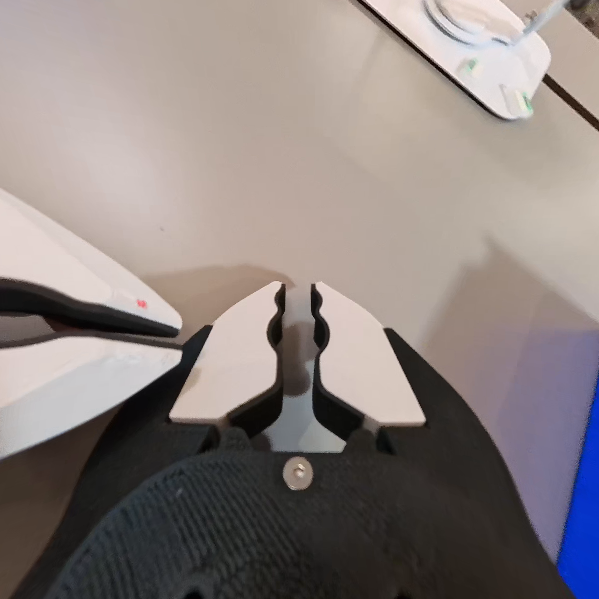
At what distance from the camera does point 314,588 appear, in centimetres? 3.8 centimetres
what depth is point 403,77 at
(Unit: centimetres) 22.7 centimetres
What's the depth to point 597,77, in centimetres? 31.4 centimetres
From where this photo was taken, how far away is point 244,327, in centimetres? 9.5 centimetres
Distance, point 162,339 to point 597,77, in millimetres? 565 millimetres
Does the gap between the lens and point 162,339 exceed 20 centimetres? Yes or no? No
